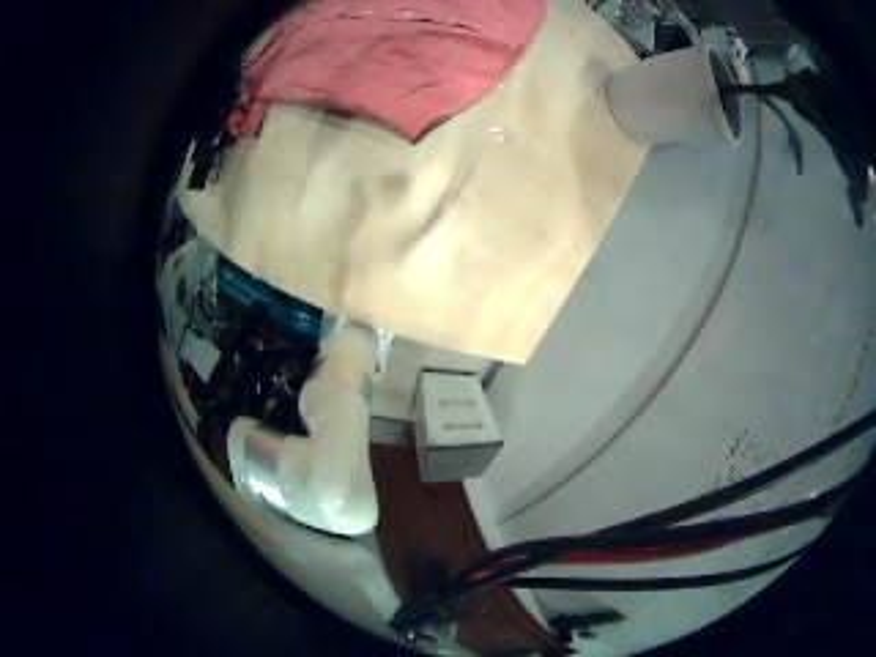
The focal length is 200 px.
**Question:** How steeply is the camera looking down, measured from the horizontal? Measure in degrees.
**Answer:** 56

